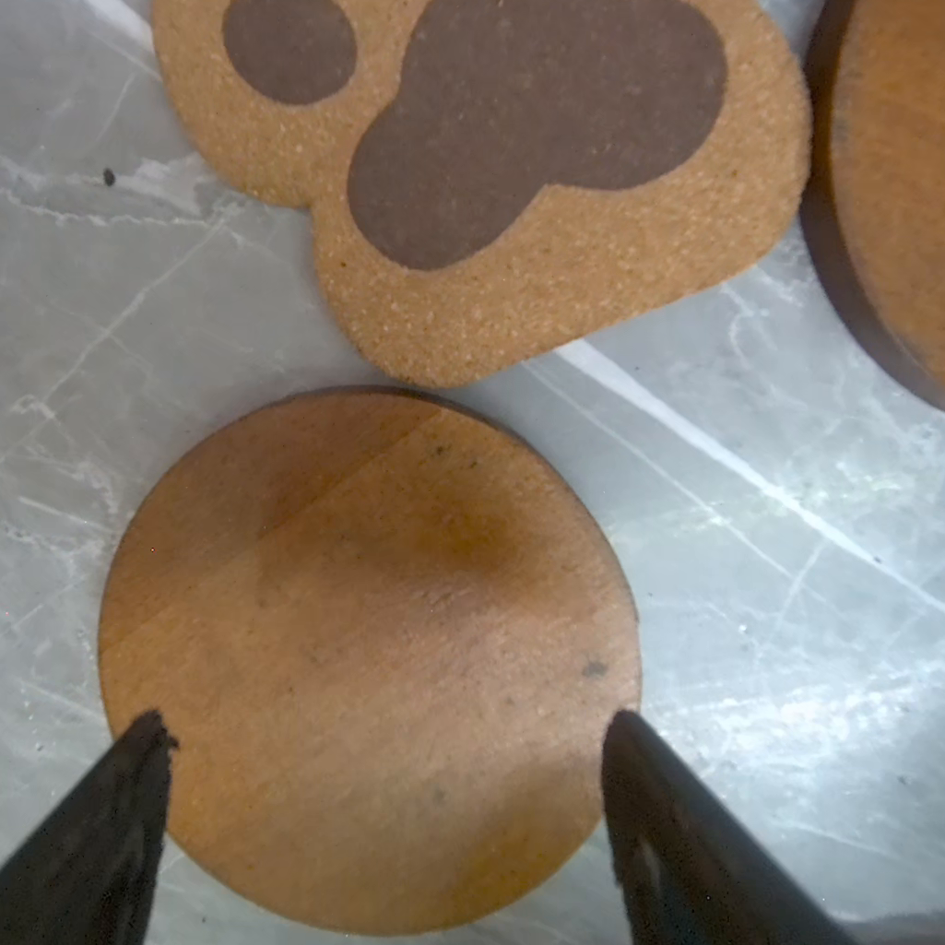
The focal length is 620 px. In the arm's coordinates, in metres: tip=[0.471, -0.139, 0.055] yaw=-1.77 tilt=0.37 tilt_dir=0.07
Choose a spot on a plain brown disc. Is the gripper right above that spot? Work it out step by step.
Plain brown disc: pixel (369, 617)
Where the gripper would land: (396, 652)
Offset right in the picture ≈ -0.005 m
Offset up in the picture ≈ 0.006 m
Picture right, in the arm's axes = (cos(yaw), sin(yaw)) = (cos(-1.77), sin(-1.77)) = (-0.198, -0.980)
Picture up, in the arm's axes = (-sin(yaw), cos(yaw)) = (0.980, -0.198)
Move = offset right × picture right + offset up × picture up = -0.005 × (-0.198, -0.980) + 0.006 × (0.980, -0.198) = (0.007, 0.004) m
New position = tip + move = (0.471, -0.139) + (0.007, 0.004) = (0.478, -0.135) m
Length of the move = √(0.007² + 0.004²) = 0.008 m
Lined up (within 0.02 m)? 0.008 < 0.02, so yes
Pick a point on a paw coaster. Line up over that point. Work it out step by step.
Paw coaster: pixel (474, 52)
Where the gripper would land: (396, 652)
Offset right in the picture ≈ 0.013 m
Offset up in the picture ≈ 0.106 m
Picture right, in the arm's axes = (cos(yaw), sin(yaw)) = (cos(-1.77), sin(-1.77)) = (-0.198, -0.980)
Picture up, in the arm's axes = (-sin(yaw), cos(yaw)) = (0.980, -0.198)
Move = offset right × picture right + offset up × picture up = 0.013 × (-0.198, -0.980) + 0.106 × (0.980, -0.198) = (0.101, -0.034) m
New position = tip + move = (0.471, -0.139) + (0.101, -0.034) = (0.572, -0.173) m
Length of the move = √(0.101² + (-0.034)²) = 0.107 m
Already lined up (within 0.02 m)? 0.107 ≥ 0.02, so no
